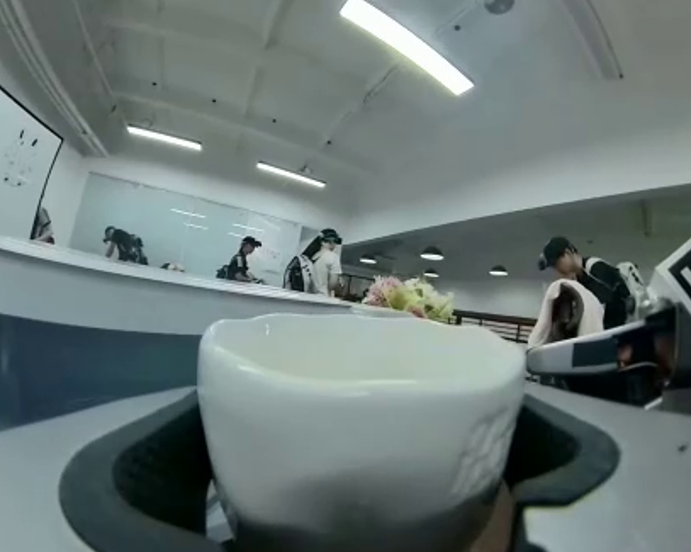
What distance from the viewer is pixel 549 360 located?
6.85 inches

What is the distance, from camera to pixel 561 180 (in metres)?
2.018

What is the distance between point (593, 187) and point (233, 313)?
2.987m

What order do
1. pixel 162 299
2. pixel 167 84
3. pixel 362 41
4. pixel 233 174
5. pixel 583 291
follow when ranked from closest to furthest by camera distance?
pixel 162 299
pixel 583 291
pixel 362 41
pixel 167 84
pixel 233 174

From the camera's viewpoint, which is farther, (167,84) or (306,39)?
(167,84)

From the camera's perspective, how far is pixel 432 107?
303.7 centimetres

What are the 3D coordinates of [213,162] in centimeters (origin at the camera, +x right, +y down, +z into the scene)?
(-263.8, -221.5, 450.2)

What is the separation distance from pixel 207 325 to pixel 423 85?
3.702 meters

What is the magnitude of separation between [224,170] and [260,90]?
1.882m

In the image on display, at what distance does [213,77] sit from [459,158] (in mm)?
3862

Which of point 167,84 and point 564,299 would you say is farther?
point 167,84

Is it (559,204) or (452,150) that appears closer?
(559,204)

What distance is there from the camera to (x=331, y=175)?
5570 mm

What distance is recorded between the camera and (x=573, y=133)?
1864 millimetres

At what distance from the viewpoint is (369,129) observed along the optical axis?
12.664 feet

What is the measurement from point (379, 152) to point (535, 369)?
4886 mm

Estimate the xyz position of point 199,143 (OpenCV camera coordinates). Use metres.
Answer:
(-2.340, -2.068, 3.486)

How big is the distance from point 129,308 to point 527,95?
3.860m

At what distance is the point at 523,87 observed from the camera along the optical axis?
2.173m

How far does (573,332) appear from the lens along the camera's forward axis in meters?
0.636

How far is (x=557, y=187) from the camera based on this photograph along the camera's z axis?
2.052 meters

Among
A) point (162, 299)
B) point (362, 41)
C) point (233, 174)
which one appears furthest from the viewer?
point (233, 174)

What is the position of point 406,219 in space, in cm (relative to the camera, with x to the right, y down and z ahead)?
(103.5, -95.1, 419.4)
